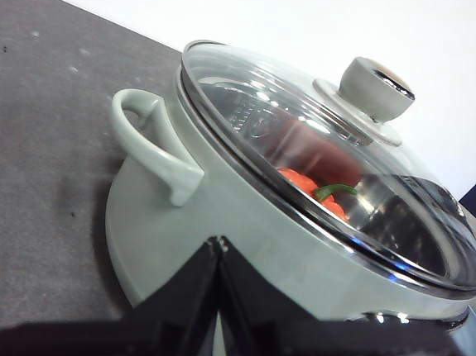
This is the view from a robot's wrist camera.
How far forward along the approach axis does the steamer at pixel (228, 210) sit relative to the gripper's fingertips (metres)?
Around 0.049 m.
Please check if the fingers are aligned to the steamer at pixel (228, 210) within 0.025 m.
Yes.
